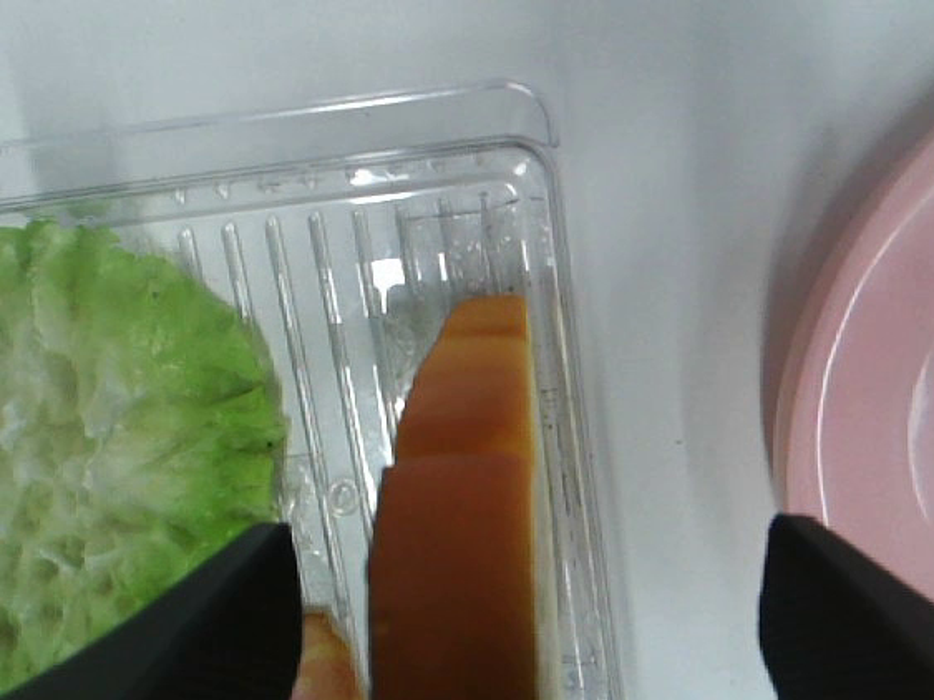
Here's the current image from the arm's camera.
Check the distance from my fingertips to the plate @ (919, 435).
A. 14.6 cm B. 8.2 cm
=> A
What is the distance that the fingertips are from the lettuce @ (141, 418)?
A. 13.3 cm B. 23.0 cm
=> A
